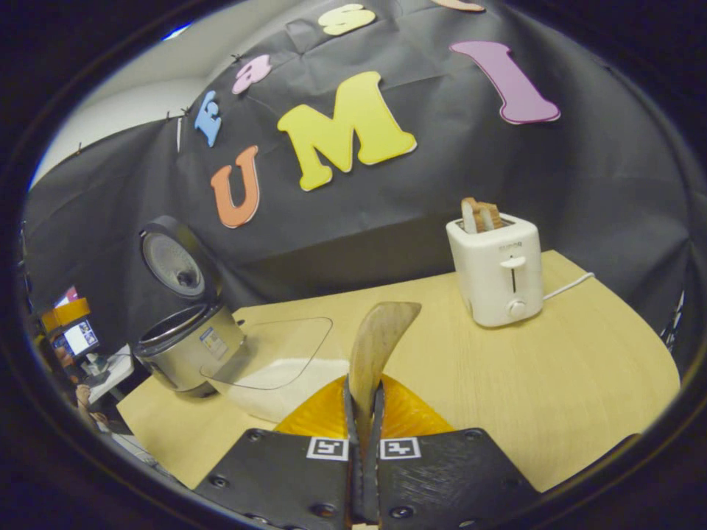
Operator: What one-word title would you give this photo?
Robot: Kitchenware
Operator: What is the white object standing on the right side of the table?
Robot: It is a toaster with bread sticking out of the top.
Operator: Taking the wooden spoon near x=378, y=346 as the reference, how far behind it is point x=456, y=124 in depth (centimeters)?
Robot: About 28.0 centimetres
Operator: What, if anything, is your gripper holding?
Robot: A wooden utensil
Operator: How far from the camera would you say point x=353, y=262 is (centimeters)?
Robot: About 64.3 centimetres
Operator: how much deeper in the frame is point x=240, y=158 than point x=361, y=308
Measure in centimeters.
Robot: About 11.3 centimetres
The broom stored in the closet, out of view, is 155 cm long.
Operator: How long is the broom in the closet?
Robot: The broom in the closet is 155 cm long.
